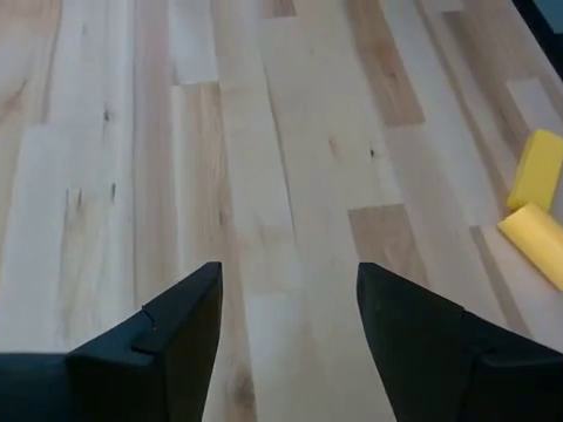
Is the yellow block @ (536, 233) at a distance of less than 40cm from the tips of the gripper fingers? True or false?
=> True
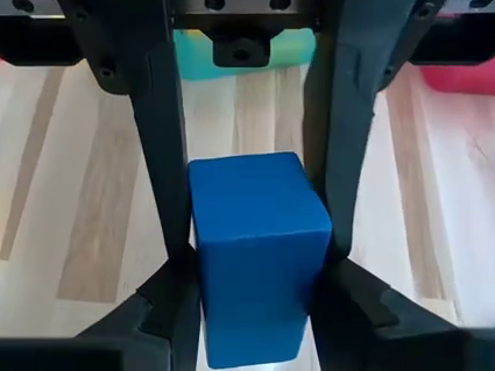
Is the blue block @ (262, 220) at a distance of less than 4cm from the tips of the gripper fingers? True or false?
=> True
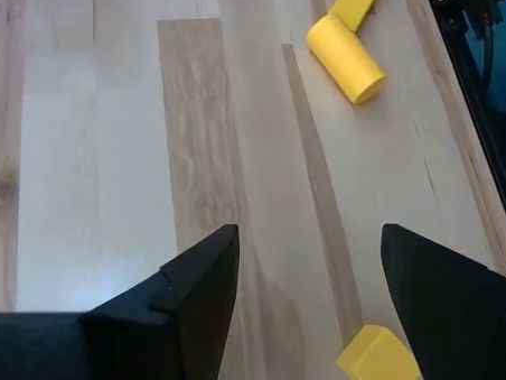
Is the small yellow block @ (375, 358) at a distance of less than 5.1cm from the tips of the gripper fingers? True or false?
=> False
